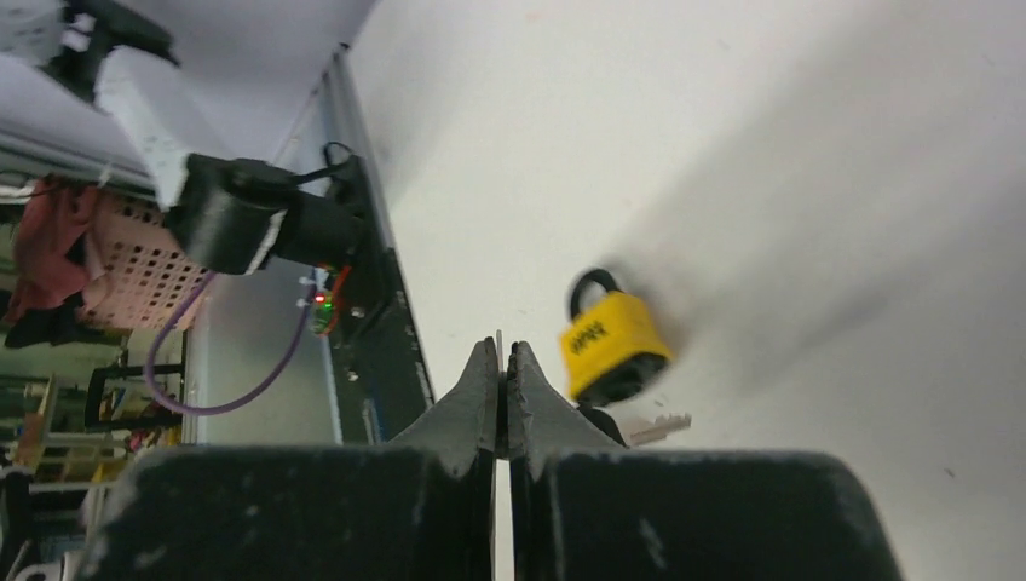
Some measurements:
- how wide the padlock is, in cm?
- 4.4 centimetres
